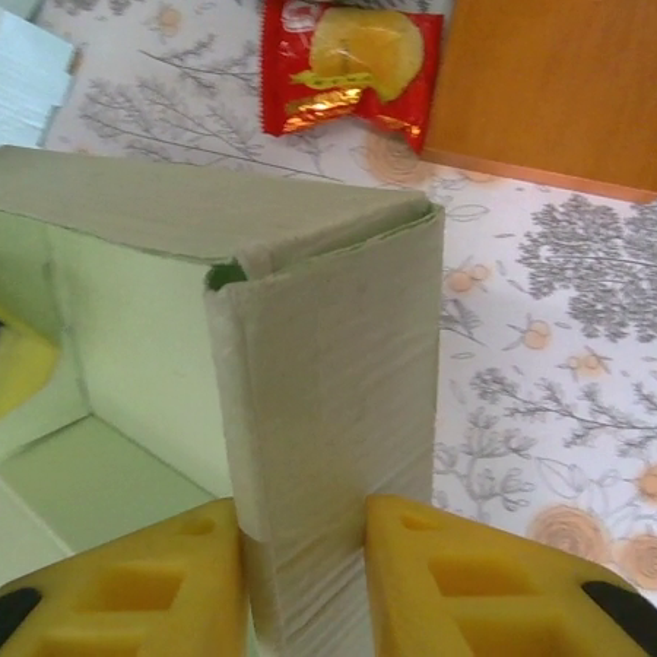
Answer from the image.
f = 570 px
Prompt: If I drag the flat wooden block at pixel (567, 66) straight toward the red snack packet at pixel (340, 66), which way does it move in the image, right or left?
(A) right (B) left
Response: B

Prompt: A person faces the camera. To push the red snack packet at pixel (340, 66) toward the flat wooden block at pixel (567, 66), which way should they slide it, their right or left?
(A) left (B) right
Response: A

